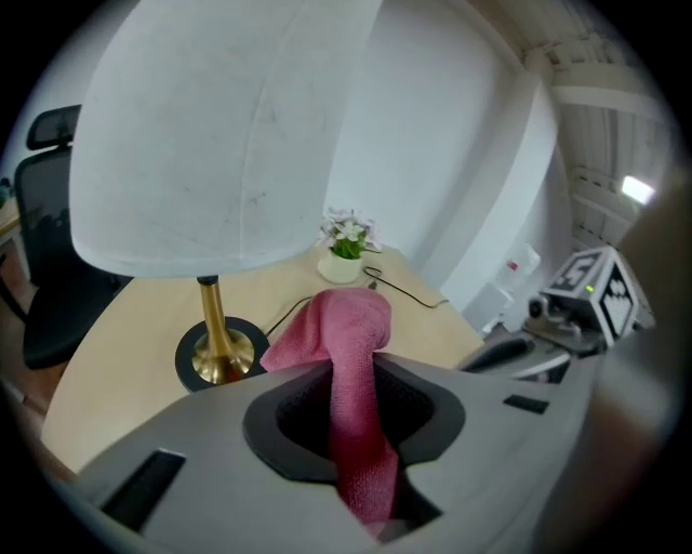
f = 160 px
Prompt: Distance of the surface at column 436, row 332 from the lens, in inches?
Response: Around 17.2 in.

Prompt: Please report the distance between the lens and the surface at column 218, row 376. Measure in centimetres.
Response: Around 14.5 cm.

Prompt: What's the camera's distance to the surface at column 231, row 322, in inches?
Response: Around 8.4 in.

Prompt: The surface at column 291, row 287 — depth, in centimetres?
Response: Around 37.7 cm.

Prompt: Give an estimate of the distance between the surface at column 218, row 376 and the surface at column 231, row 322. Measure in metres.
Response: Around 0.086 m.

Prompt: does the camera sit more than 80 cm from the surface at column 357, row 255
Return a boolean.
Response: False

